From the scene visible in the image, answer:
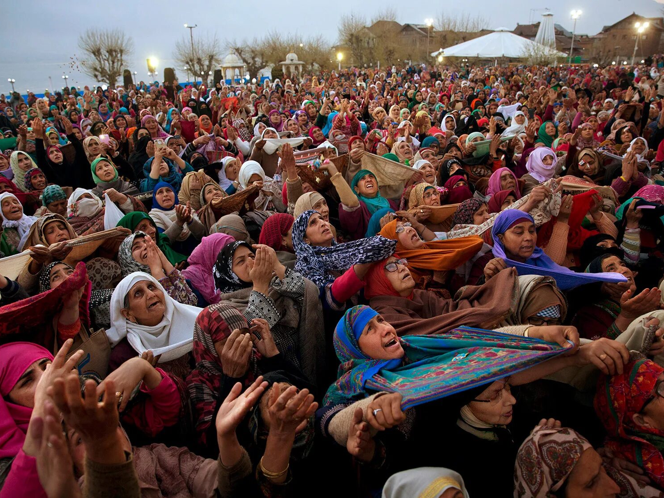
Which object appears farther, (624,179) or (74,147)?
(74,147)

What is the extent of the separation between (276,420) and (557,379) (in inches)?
57.3

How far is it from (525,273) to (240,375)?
2113 millimetres

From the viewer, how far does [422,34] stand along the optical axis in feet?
220

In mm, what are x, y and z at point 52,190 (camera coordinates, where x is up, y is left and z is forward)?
(676, 3254, 4835)

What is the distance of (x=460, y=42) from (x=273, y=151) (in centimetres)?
5430

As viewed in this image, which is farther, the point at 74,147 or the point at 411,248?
the point at 74,147

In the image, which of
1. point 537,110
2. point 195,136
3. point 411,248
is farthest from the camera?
point 537,110

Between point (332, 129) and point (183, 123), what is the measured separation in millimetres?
3471

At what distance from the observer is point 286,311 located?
8.89ft

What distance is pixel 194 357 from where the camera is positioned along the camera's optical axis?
8.31 feet

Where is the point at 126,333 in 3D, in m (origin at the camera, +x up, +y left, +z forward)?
(-0.52, 1.26, 2.55)

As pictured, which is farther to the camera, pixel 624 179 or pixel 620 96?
pixel 620 96

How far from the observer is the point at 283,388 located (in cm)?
182

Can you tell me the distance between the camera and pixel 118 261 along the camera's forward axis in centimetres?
354

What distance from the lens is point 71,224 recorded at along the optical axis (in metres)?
4.62

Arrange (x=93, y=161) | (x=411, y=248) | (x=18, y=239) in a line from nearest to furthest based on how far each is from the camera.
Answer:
(x=411, y=248), (x=18, y=239), (x=93, y=161)

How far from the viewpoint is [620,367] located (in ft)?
5.98

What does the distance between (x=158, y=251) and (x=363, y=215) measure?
216cm

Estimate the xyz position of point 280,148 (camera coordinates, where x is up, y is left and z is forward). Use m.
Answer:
(1.21, 0.62, 5.00)

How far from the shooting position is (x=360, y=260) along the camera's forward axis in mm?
2695

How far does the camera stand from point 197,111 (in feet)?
42.9

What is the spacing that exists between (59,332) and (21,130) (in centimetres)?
668
